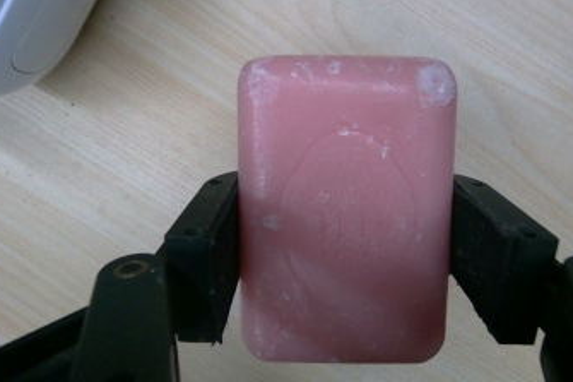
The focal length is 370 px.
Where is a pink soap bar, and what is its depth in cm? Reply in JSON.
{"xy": [348, 117], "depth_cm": 7.9}
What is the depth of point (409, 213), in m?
0.08
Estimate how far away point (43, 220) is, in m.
0.17
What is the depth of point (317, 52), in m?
0.16
